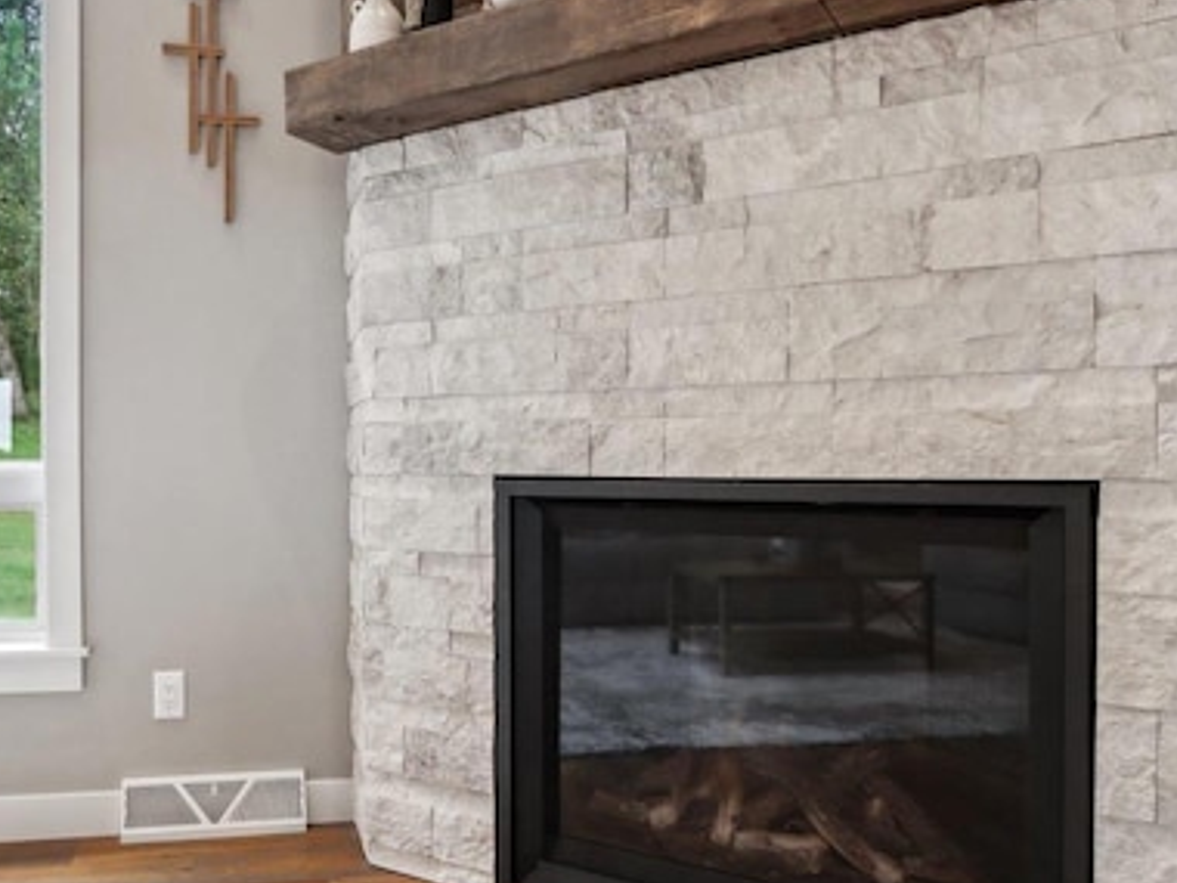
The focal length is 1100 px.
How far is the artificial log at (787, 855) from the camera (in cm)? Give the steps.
Edges: (732, 847), (827, 855)
True size ≈ 17.0 cm
Size in pixels = √((827 - 732)² + (855 - 847)²) = 95 px
Depth = focal length × true size / size in pixels = 1100 × 17.0 / 95 = 196.8 cm
